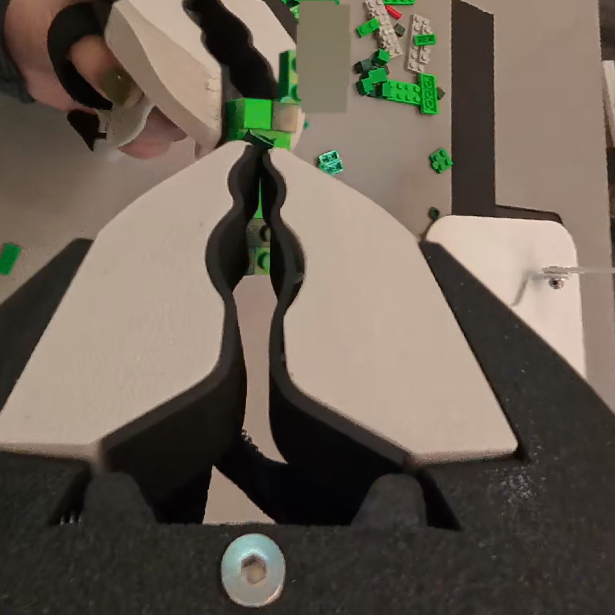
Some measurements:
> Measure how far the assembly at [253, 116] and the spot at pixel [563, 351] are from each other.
Estimated: 16.9 inches.
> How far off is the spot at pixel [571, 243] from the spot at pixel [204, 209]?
Close to 18.6 inches.
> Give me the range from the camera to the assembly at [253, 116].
Looks like 5.3 inches.
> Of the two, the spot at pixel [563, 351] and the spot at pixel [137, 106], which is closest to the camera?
It's the spot at pixel [137, 106].
